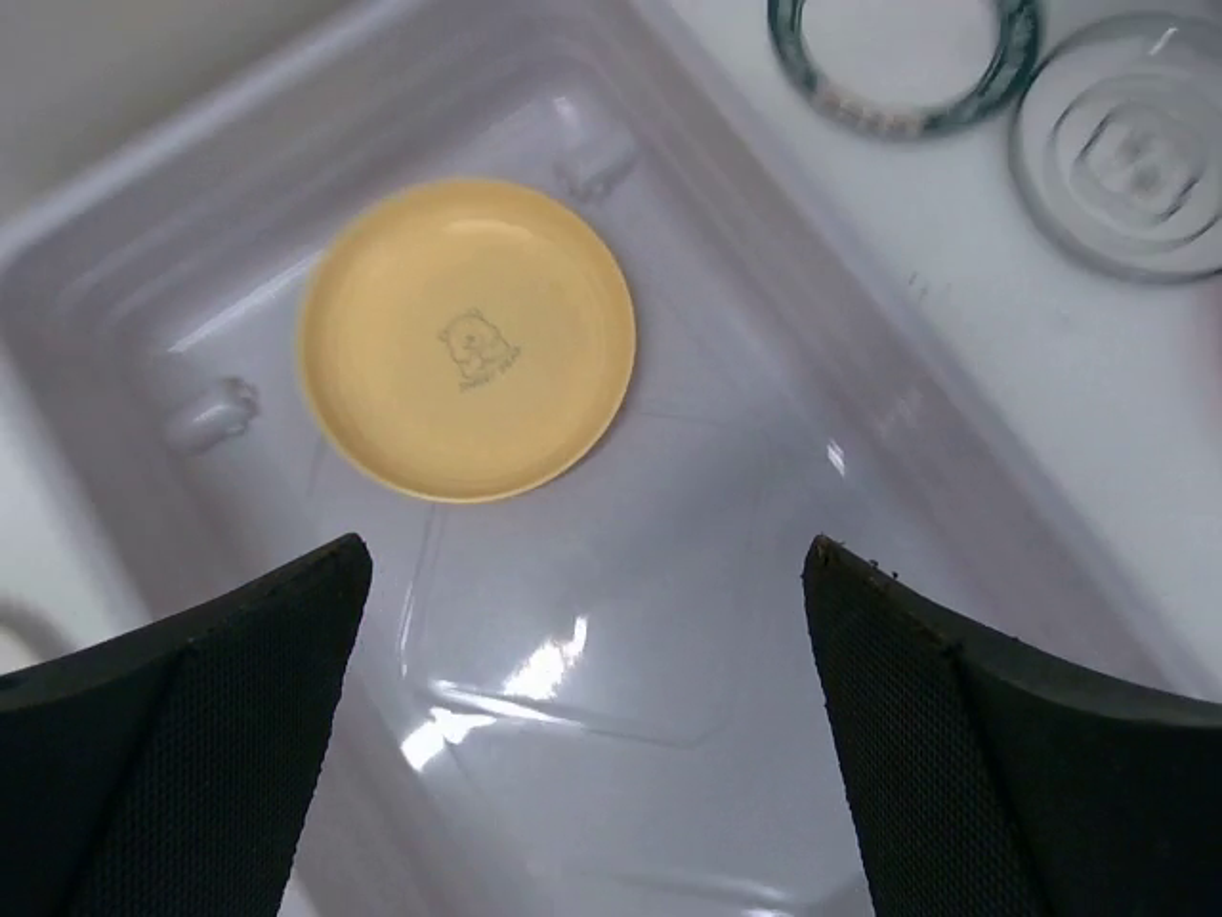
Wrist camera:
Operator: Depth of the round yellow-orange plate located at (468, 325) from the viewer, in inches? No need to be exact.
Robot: Close to 18 in.
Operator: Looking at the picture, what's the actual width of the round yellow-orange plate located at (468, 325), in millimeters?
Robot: About 200 mm.
